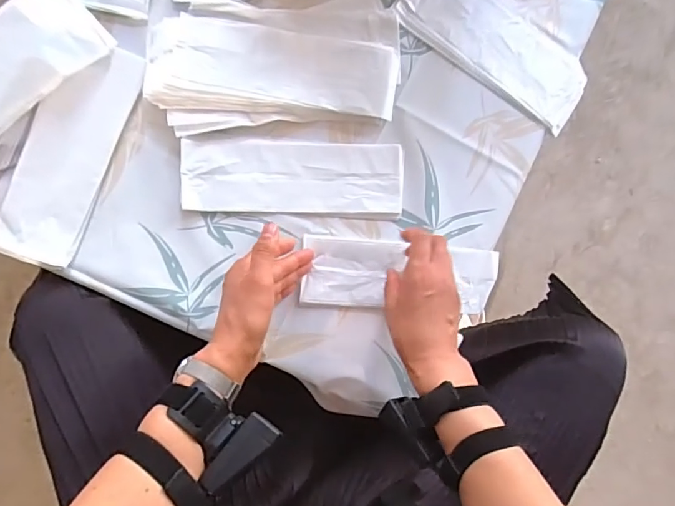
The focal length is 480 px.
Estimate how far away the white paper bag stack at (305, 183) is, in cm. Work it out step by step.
Opposite edges: (180, 175), (403, 182)
Actual size: about 26.0 cm
Apparent size = sqrt((403 - 180)^2 + (182 - 175)^2) = 223 px
Distance = focal length * actual size / apparent size = 480 * 26.0 / 223 = 56.0 cm
